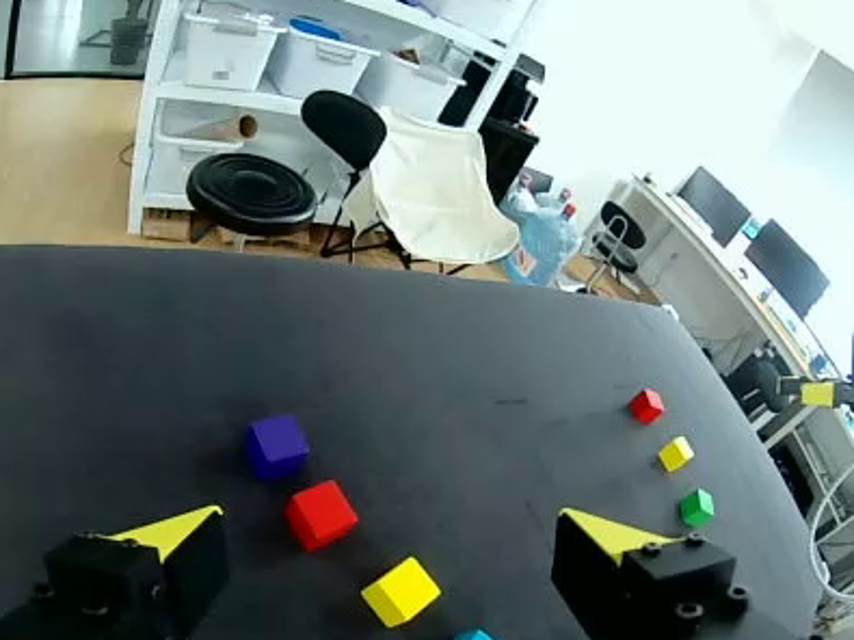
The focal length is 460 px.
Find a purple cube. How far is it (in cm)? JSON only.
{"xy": [277, 448], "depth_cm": 27.0}
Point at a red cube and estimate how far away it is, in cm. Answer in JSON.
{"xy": [321, 513], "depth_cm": 25.3}
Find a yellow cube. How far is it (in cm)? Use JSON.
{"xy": [403, 589], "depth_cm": 24.0}
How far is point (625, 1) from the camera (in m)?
1.691
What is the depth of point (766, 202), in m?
2.228
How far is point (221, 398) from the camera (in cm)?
31.1
